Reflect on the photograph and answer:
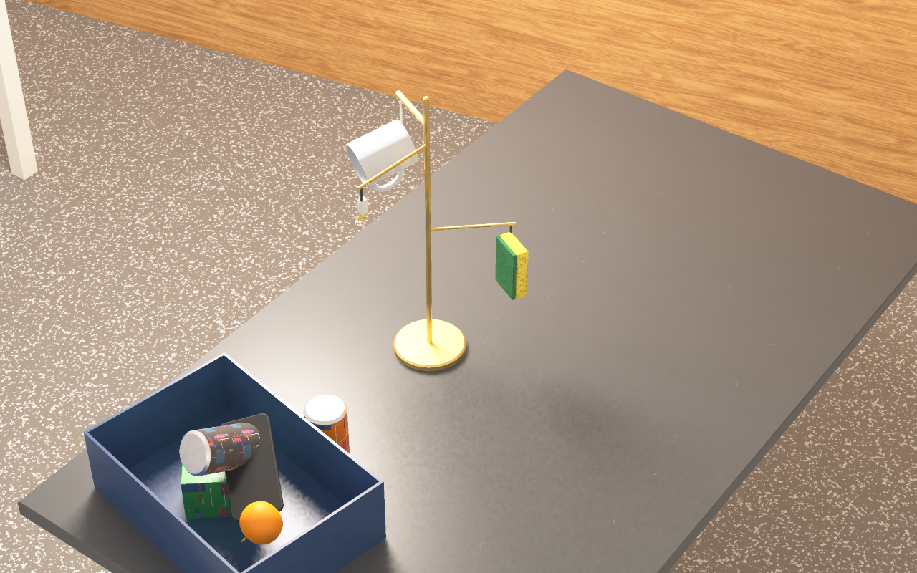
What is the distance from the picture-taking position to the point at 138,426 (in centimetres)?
259.3

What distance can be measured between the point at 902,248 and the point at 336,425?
3.733 ft

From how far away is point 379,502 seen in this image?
2461 millimetres

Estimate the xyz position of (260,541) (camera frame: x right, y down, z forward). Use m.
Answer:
(-0.278, 0.358, 2.383)

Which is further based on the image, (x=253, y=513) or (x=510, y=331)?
(x=510, y=331)

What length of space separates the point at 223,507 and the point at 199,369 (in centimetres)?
22.8

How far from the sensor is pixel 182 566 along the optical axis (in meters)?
2.460

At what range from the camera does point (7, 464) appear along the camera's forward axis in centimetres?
382.3

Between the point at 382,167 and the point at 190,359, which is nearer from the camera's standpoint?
the point at 382,167

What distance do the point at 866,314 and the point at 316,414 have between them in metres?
0.992

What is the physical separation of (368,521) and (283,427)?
0.767 feet

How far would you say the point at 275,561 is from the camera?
2.349 meters

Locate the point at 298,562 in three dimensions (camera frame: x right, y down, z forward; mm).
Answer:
(-225, 389, 2390)

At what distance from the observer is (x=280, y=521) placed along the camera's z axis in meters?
2.390

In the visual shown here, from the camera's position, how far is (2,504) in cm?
373.0

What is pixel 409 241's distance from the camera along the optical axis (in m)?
3.065

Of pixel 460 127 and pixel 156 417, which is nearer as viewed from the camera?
pixel 156 417
